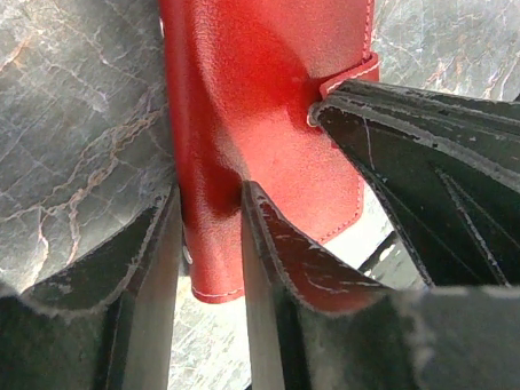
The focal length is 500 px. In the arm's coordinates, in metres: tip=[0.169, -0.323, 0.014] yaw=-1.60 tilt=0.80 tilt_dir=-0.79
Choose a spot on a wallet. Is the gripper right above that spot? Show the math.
Wallet: at (265, 6)
Where the gripper would land: (207, 192)
Error right in the picture ≈ 0.012 m
Error up in the picture ≈ 0.054 m
Picture right, in the arm's axes = (cos(yaw), sin(yaw)) = (cos(-1.60), sin(-1.60)) = (-0.029, -1.000)
Picture up, in the arm's axes = (-sin(yaw), cos(yaw)) = (1.000, -0.029)
Move = error right * picture right + error up * picture up = 0.012 * (-0.029, -1.000) + 0.054 * (1.000, -0.029) = (0.054, -0.014) m
Goal = tip + move = (0.169, -0.323) + (0.054, -0.014) = (0.223, -0.337) m
Length of the move = sqrt(0.054^2 + (-0.014)^2) = 0.056 m
Lined up (within 0.02 m)? 0.056 >= 0.02, so no
